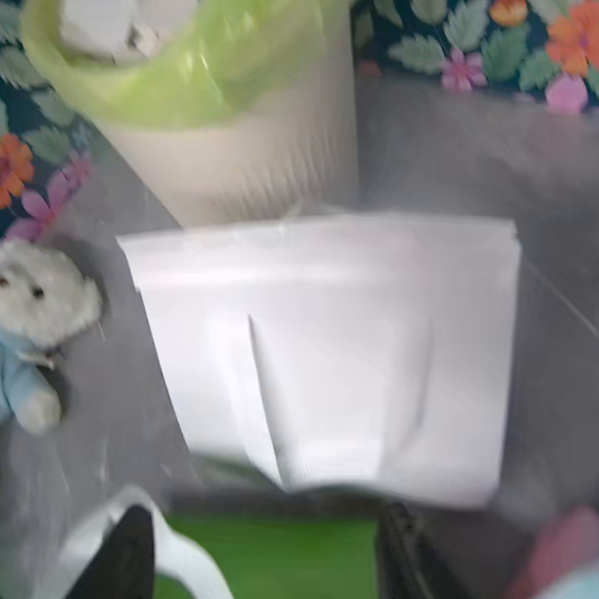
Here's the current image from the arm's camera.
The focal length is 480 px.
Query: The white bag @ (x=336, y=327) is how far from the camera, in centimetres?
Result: Approximately 28.6 cm
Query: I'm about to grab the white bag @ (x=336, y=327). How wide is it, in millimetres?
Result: Approximately 215 mm
